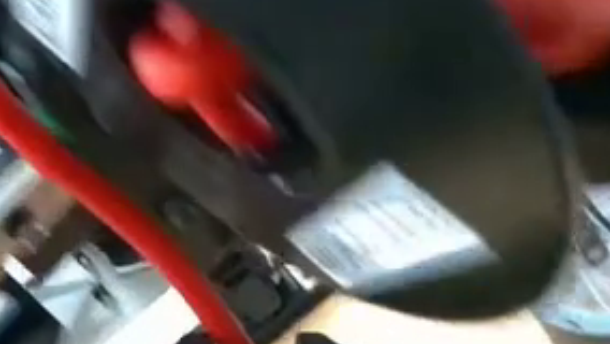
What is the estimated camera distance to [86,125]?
105mm

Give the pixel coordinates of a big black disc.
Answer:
(368, 95)

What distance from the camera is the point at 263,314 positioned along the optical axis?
57.6cm

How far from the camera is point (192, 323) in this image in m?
0.66

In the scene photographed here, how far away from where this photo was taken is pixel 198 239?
4.98 inches

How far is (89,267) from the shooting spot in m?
2.49

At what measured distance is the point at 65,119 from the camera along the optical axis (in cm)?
10.5

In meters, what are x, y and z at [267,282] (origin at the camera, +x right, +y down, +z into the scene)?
(-0.033, 0.092, 0.576)

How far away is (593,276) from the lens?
36.5 cm

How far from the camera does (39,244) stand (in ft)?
0.40
